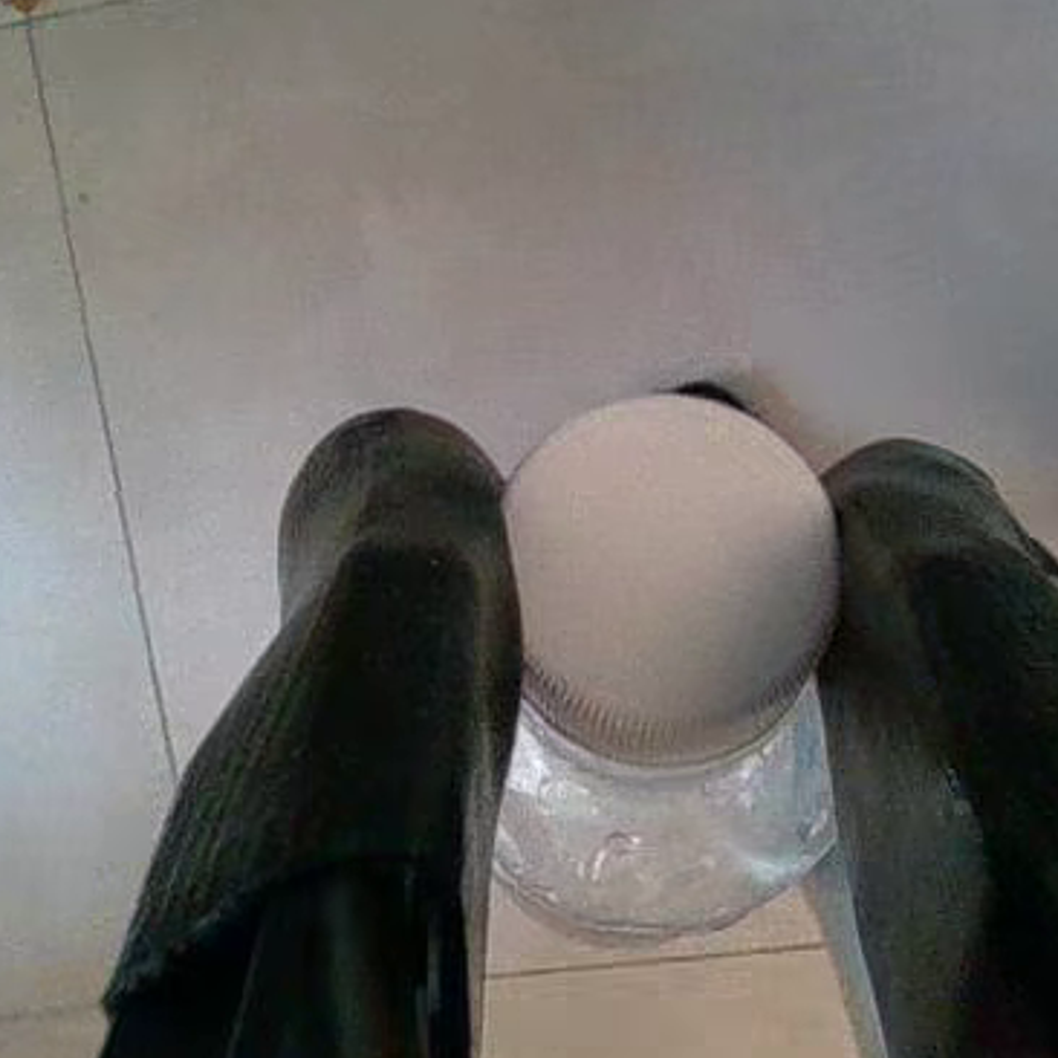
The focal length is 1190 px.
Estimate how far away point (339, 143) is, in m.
0.64
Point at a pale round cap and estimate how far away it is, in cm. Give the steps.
Position in the image: (672, 533)
Edge pixels: (656, 396), (697, 758)
Size in pixels = sqrt((697 - 656)^2 + (758 - 396)^2) = 364 px
Real size: about 2.8 cm
Depth = focal length * real size / size in pixels = 1190 * 2.8 / 364 = 9.2 cm
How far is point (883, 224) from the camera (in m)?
0.61
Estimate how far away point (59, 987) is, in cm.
71.5
